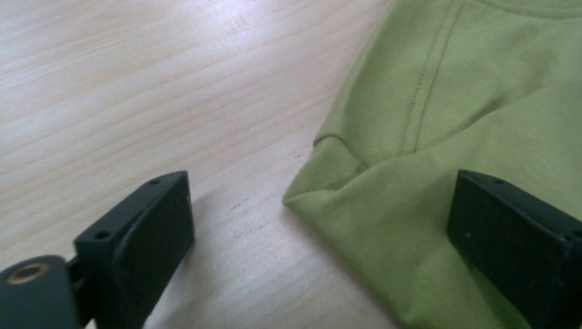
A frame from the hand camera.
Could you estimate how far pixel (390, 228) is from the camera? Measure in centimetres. 8.7 cm
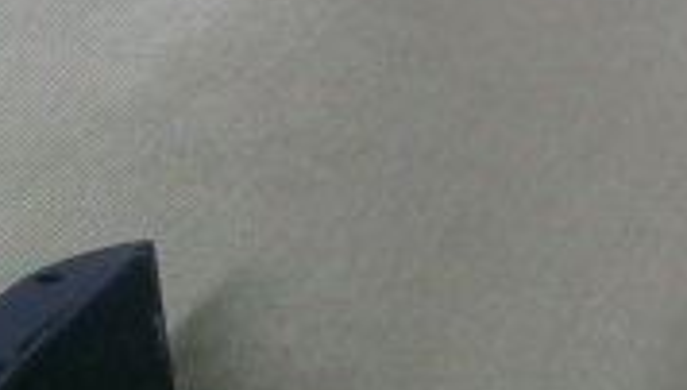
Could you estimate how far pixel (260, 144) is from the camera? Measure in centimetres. 12.0 cm
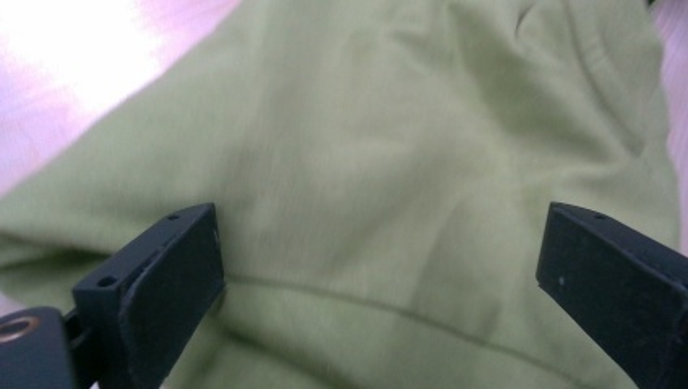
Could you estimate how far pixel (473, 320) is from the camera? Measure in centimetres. 10.2 cm
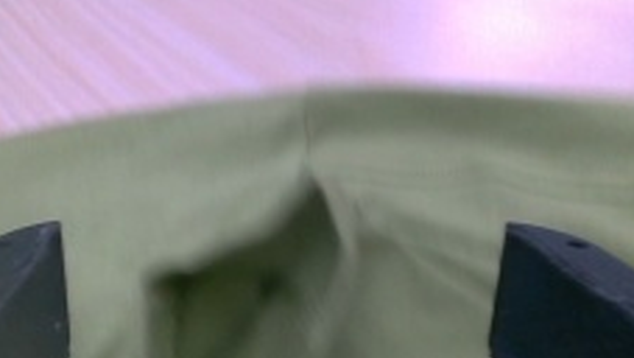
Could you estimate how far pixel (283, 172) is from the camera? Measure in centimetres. 20.5 cm
